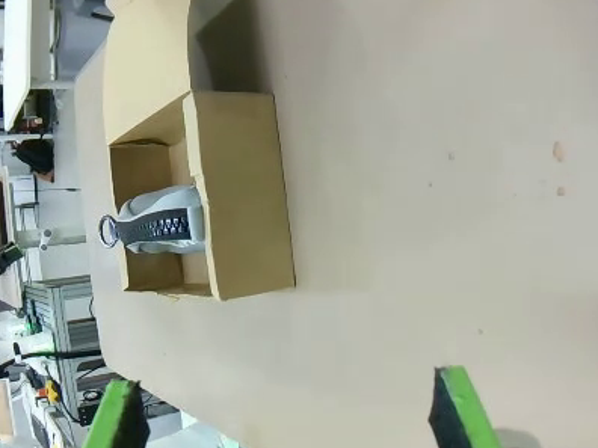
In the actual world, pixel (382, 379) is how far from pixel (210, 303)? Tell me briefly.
The vector from pixel (382, 379) to pixel (210, 303) has a length of 283 millimeters.
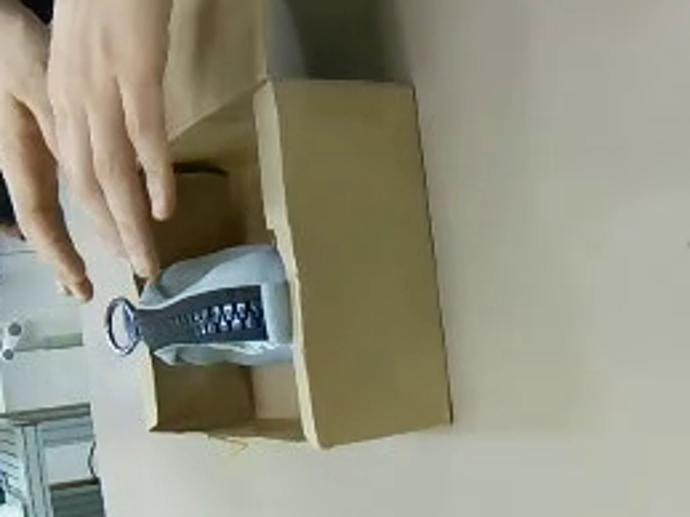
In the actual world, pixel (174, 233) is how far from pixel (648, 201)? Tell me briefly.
The vector from pixel (174, 233) to pixel (648, 201) has a length of 395 millimeters.
